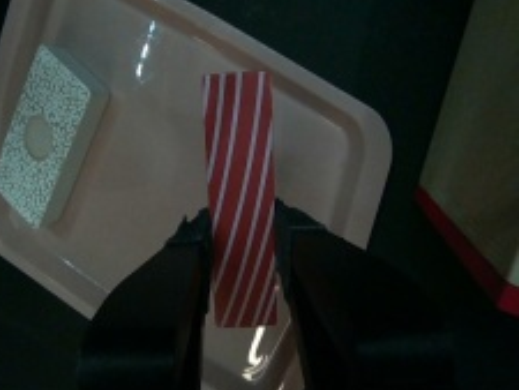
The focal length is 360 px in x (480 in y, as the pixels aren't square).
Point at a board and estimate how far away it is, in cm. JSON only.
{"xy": [114, 26], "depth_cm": 20.6}
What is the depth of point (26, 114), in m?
0.197
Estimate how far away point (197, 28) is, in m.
0.188
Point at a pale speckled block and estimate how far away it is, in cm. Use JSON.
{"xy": [44, 125], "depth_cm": 19.6}
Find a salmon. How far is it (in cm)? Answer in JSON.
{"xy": [236, 195], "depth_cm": 13.2}
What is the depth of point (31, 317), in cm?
23.7
